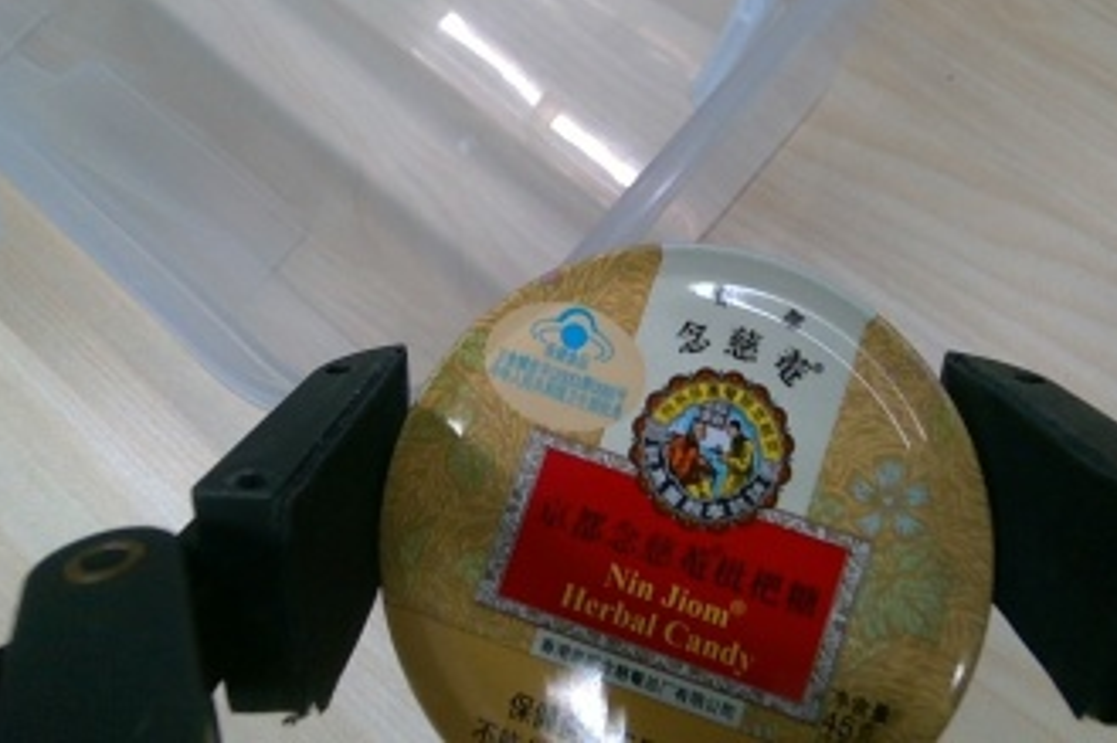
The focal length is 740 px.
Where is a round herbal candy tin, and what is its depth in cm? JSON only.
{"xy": [690, 530], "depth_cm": 7.1}
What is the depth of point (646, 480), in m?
0.072
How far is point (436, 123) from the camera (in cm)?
23.0
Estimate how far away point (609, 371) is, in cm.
7.3
